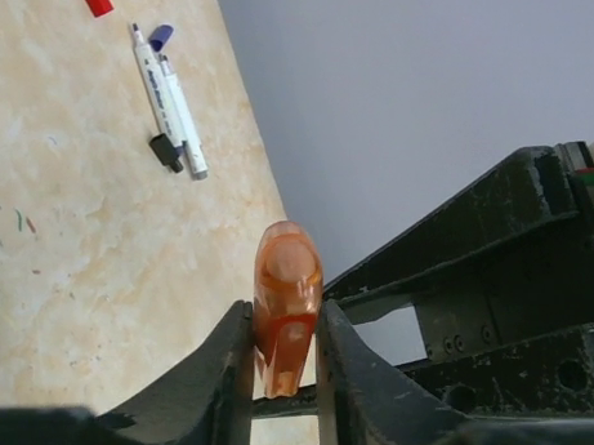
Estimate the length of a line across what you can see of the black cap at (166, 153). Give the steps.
Real size ≈ 3.4 cm
Edges: (155, 136), (179, 172)
Size in the image = sqrt((179 - 155)^2 + (172 - 136)^2) = 43 px
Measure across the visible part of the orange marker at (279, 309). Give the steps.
Real size ≈ 1.5 cm
Edges: (254, 308), (319, 311)
Size in the image = sqrt((319 - 254)^2 + (311 - 308)^2) = 65 px
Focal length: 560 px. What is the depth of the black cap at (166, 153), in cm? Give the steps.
Distance = focal length * real size / size in the image = 560 * 3.4 / 43 = 44.3 cm
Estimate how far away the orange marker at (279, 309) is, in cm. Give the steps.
Distance = focal length * real size / size in the image = 560 * 1.5 / 65 = 12.9 cm
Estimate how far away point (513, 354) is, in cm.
14.3
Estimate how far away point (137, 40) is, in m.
0.458
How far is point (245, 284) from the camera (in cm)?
53.3
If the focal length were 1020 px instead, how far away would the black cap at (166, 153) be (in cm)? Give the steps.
Distance = focal length * real size / size in the image = 1020 * 3.4 / 43 = 80.7 cm
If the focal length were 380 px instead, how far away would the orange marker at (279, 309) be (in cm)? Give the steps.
Distance = focal length * real size / size in the image = 380 * 1.5 / 65 = 8.8 cm
